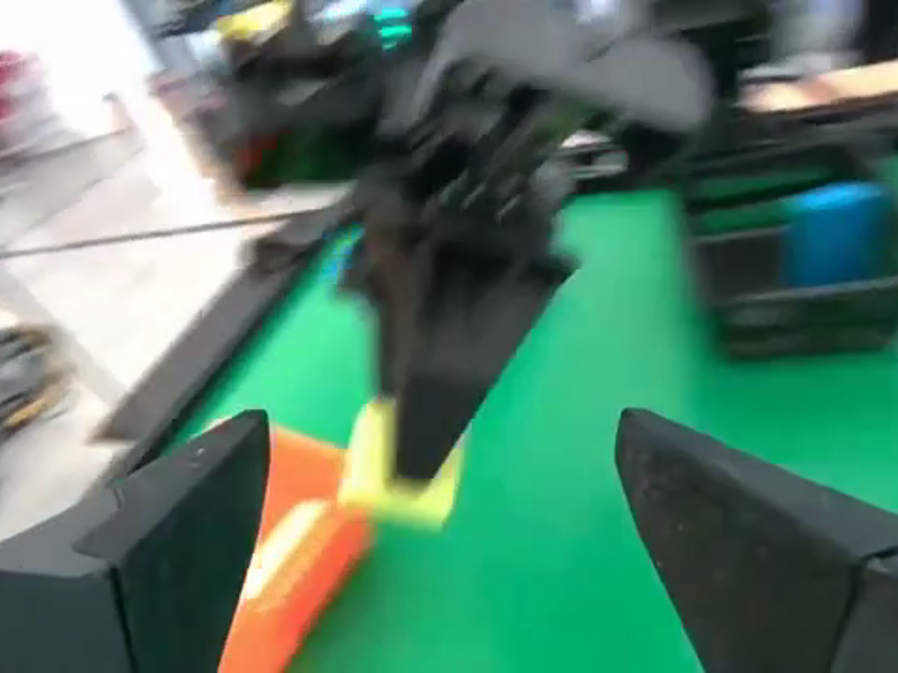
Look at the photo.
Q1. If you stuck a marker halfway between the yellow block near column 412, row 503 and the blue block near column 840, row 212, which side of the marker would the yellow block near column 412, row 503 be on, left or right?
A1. left

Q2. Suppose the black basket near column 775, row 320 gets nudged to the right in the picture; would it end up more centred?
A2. no

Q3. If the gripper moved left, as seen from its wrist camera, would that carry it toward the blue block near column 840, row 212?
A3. no

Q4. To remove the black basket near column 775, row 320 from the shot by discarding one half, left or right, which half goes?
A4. right

